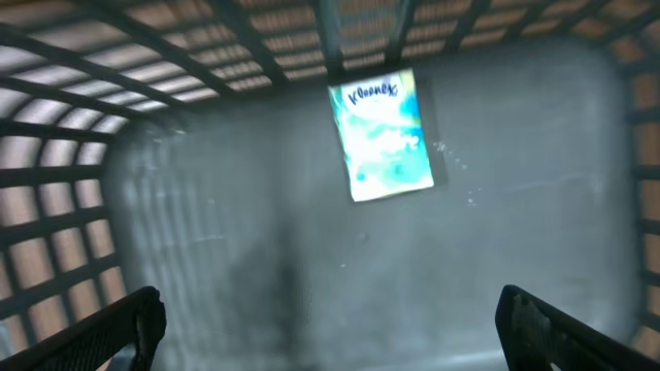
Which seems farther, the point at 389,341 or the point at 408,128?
the point at 389,341

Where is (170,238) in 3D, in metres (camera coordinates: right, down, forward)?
(-0.122, 0.039, 0.253)

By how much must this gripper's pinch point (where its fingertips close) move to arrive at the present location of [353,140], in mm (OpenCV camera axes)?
(15, -63, 119)

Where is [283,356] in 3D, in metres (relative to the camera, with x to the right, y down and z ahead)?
(-0.037, 0.131, 0.257)

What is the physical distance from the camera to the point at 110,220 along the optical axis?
24.2 centimetres

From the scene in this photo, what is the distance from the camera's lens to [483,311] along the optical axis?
242mm

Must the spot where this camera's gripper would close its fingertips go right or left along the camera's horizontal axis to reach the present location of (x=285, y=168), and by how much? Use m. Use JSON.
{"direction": "left", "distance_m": 0.032}

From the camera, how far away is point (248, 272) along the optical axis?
0.252m

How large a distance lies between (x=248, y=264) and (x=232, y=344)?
0.219ft

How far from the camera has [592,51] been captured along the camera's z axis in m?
0.215

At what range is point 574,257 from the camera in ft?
0.766

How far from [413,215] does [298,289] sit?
10.0 cm

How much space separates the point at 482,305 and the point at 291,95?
20.4 centimetres

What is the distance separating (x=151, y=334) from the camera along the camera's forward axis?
0.090 metres

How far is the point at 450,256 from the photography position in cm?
24.0

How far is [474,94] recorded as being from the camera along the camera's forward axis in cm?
22.7

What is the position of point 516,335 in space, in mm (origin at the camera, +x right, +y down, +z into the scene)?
(47, 38, 85)

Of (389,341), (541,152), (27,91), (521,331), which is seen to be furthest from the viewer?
(389,341)

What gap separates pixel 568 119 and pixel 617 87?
3.2cm

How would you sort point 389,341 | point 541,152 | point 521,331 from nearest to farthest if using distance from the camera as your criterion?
point 521,331
point 541,152
point 389,341

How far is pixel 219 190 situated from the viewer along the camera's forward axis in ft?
0.808

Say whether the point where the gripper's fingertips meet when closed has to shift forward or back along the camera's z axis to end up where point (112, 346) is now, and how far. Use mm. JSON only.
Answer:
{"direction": "back", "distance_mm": 20}

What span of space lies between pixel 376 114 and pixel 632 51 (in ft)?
0.514

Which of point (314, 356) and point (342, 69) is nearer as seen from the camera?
point (342, 69)

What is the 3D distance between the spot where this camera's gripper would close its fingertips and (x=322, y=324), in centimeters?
17.1

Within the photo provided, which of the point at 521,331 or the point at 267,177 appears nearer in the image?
the point at 521,331
